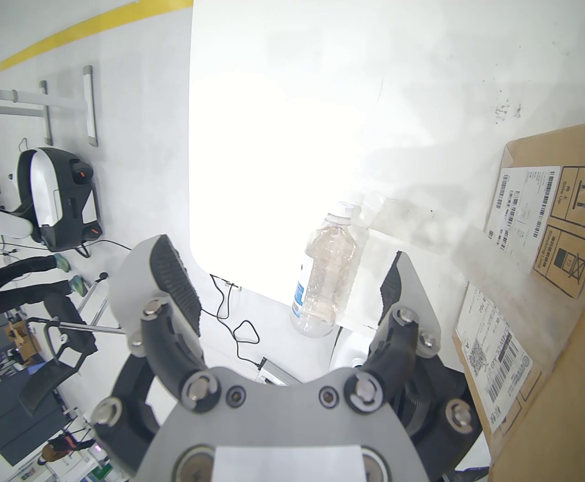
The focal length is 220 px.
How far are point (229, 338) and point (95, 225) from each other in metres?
1.262

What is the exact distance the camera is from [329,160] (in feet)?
0.912

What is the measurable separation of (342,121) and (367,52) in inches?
2.89

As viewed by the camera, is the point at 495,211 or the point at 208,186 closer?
the point at 495,211

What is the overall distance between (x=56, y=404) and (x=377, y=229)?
20.881ft

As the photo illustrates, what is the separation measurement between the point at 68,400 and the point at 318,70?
19.628 feet

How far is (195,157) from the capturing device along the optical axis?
35.9cm

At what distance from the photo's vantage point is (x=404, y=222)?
26.4cm

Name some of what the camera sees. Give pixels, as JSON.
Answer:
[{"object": "box wall", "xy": [525, 256]}]

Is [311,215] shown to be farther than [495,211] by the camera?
Yes

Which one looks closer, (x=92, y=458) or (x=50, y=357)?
(x=50, y=357)

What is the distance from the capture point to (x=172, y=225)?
1289mm

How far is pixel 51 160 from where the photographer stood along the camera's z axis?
122.8 centimetres

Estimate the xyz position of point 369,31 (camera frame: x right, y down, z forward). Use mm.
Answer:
(92, -230, 221)

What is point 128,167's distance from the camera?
4.267ft

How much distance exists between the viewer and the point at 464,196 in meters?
0.232

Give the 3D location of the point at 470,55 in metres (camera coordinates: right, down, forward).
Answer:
(0.184, -0.185, 0.193)

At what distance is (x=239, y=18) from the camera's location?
27.0 cm
